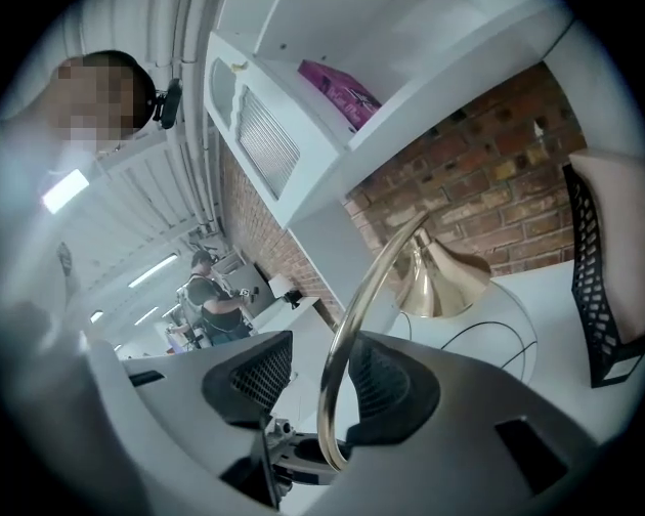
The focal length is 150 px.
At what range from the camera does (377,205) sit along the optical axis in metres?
0.540

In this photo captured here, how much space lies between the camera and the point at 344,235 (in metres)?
0.540

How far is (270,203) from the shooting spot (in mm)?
405

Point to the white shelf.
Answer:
[427,68]

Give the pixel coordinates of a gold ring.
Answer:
[355, 313]

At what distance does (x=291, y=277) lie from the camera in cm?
165.0

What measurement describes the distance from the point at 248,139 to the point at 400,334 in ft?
2.525

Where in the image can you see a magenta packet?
(345, 92)

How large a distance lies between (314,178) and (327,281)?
0.305 metres

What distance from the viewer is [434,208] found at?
15.94 inches

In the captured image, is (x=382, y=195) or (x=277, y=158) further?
(x=382, y=195)

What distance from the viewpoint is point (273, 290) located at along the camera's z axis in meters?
1.456

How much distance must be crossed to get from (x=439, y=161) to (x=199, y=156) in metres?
1.911

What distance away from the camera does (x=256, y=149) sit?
32.9 cm

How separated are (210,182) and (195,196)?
0.324m

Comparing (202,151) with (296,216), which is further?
(202,151)

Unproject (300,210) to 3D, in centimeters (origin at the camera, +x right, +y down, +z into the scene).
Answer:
(-5.3, -11.5, 35.9)

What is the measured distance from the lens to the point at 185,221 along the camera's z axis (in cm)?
241.3

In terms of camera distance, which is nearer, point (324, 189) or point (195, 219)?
point (324, 189)

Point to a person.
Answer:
[213, 297]

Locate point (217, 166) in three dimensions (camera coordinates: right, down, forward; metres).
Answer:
(-1.274, -1.112, 1.487)
